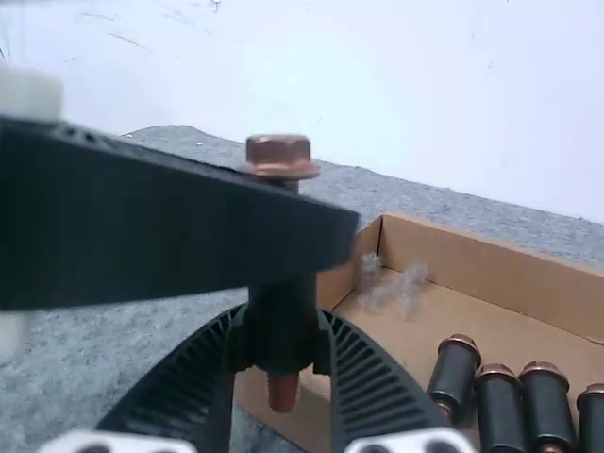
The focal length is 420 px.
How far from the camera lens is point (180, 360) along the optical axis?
95mm

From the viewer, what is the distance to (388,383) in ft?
0.297

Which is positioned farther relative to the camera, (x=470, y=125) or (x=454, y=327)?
(x=470, y=125)

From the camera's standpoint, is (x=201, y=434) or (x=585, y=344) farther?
(x=585, y=344)

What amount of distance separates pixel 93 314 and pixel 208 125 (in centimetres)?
44.2

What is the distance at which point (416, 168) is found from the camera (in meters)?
0.478

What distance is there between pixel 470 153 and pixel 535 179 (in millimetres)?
66

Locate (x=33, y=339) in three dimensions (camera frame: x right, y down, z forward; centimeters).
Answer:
(-15.4, 6.2, 23.7)

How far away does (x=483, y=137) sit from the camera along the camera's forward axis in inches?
16.70

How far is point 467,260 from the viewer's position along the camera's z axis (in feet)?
0.910

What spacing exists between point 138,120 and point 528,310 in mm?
692

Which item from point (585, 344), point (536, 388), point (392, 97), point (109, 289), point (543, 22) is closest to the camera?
point (109, 289)

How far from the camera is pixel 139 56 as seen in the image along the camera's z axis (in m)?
0.683

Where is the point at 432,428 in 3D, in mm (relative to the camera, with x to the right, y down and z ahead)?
(22, 36, 77)

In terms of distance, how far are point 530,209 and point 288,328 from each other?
0.391 m

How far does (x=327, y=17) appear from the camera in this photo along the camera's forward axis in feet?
1.549

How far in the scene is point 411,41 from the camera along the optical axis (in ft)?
1.412

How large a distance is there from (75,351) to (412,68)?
15.27 inches

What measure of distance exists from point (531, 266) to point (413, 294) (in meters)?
0.073

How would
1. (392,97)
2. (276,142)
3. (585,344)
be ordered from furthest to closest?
1. (392,97)
2. (585,344)
3. (276,142)

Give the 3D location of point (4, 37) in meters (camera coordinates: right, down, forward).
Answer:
(-0.658, -0.408, 0.903)

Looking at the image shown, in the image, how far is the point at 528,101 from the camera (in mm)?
388
